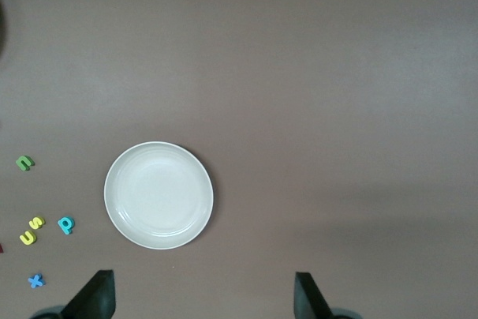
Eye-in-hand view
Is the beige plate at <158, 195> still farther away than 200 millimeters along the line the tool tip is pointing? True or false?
true
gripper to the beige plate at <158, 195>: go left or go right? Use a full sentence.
Relative to the gripper, the beige plate at <158, 195> is on the left.
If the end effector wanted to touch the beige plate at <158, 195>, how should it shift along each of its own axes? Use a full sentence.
The TCP reaches the beige plate at <158, 195> after a tool-frame translation of 113 millimeters left, 38 millimeters down and 402 millimeters forward.
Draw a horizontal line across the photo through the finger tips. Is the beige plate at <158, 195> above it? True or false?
True.
